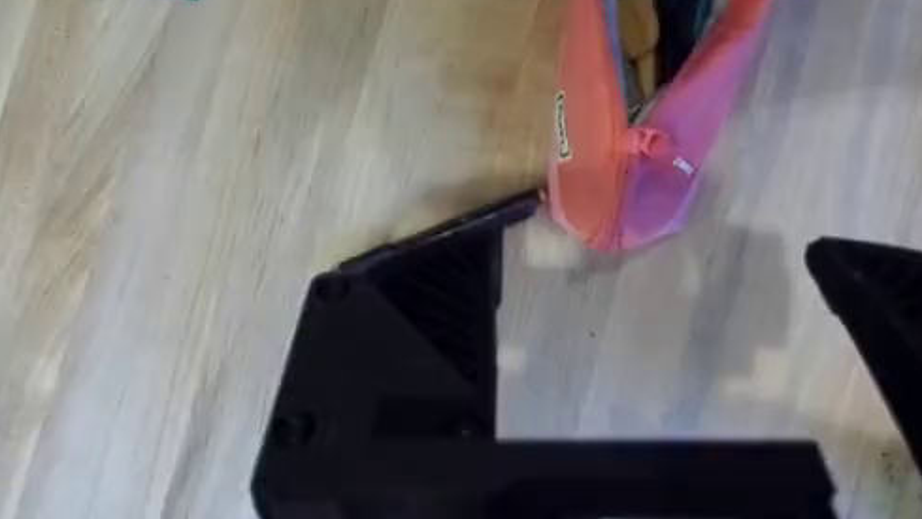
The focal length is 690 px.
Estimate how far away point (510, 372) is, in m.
0.406
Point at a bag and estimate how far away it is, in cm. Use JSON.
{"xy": [640, 127], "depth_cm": 31.9}
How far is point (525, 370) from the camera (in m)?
0.405
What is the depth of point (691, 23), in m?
0.386
